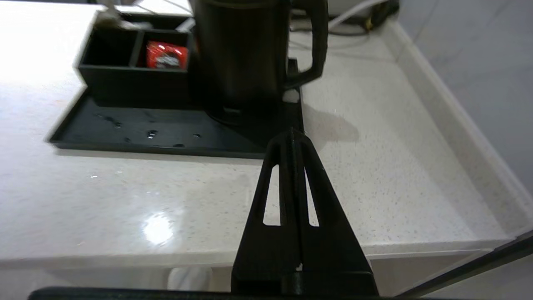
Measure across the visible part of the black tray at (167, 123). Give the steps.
Real size ≈ 35.9 cm
Endpoints: (60, 123), (302, 123)
Size in the image = 302 - 60 = 242 px
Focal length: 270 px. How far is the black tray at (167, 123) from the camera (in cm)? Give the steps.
Distance = focal length × real size / size in the image = 270 × 35.9 / 242 = 40.1 cm
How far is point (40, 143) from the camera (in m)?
0.375
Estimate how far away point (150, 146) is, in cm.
37.9
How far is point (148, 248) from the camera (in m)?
0.302
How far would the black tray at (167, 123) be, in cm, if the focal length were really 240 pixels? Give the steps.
Distance = focal length × real size / size in the image = 240 × 35.9 / 242 = 35.6 cm
